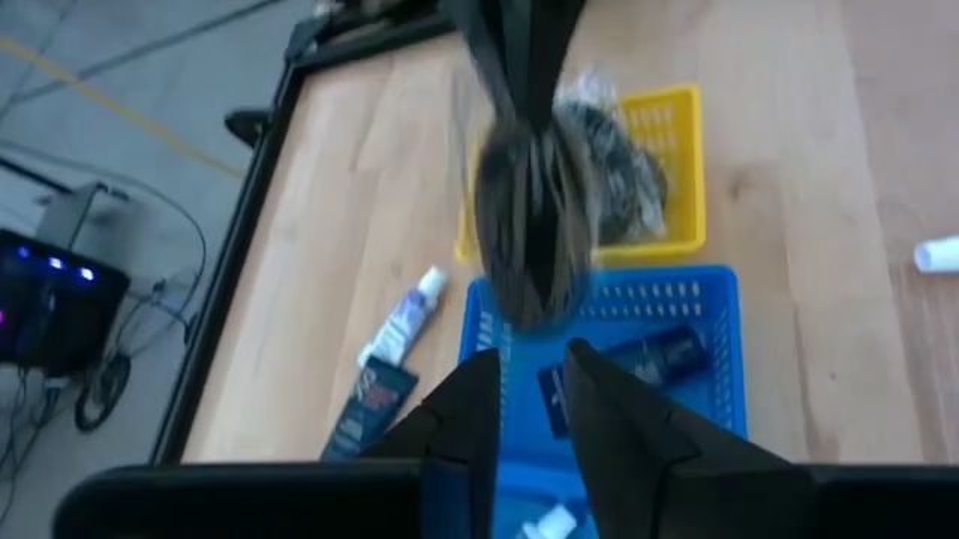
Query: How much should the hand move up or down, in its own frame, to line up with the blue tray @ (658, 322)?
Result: 7.7 centimeters down.
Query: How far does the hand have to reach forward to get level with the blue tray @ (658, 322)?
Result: 17.9 centimeters.
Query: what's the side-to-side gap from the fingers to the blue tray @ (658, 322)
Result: 9.9 centimeters right.
